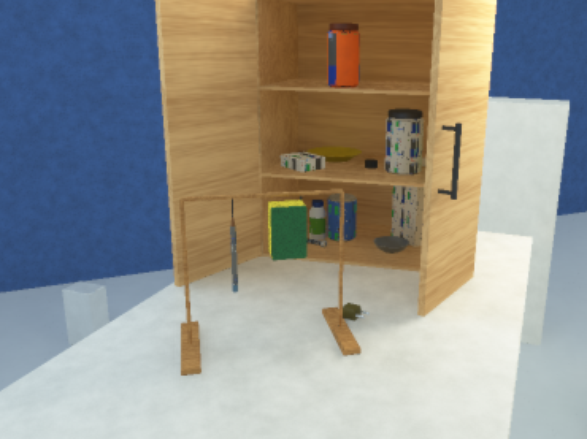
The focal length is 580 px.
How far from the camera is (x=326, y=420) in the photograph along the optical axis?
31.57 inches

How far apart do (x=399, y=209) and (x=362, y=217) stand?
0.17 metres

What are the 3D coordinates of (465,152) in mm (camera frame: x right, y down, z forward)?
(333, -129, 1100)

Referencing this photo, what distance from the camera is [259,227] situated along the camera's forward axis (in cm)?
137.9

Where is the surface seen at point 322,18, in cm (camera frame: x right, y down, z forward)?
(7.7, -52.0, 149.2)

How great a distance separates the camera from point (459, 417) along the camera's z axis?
2.615 ft

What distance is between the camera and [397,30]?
1445 millimetres

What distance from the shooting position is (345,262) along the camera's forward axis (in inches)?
53.03

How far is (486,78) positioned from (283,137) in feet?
1.79

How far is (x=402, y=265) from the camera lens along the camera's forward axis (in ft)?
4.32

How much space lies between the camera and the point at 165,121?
1.14 m

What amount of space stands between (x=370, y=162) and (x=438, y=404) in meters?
0.69

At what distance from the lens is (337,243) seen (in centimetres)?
146.7

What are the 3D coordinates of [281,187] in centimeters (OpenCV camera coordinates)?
(-2.8, -8.2, 149.6)

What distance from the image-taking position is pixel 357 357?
0.96 meters
